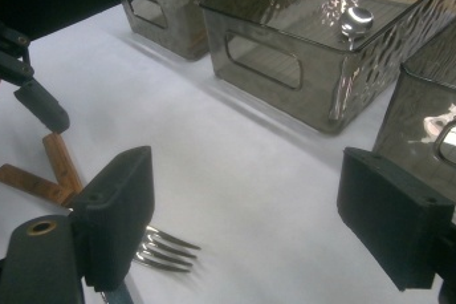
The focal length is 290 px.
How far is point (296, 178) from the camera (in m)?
0.211
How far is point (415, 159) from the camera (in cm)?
18.2
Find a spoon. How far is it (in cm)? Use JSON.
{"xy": [357, 17], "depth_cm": 31.4}
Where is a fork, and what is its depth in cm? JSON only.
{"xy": [165, 254], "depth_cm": 18.4}
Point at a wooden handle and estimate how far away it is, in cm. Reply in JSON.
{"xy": [9, 174], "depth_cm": 23.9}
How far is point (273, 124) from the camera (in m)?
0.252
